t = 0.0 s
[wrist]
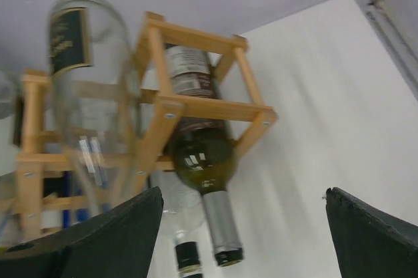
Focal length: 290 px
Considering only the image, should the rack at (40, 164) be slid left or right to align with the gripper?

right

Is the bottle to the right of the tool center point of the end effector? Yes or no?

no

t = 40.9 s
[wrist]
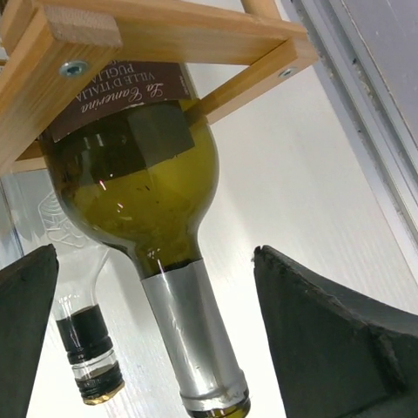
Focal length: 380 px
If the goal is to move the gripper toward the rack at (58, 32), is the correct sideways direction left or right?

left

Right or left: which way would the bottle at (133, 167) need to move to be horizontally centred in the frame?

right

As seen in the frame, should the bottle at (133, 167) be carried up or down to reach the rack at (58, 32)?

up

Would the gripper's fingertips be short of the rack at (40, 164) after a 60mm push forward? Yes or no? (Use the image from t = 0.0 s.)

yes

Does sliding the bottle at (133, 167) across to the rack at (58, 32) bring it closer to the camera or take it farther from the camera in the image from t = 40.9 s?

closer

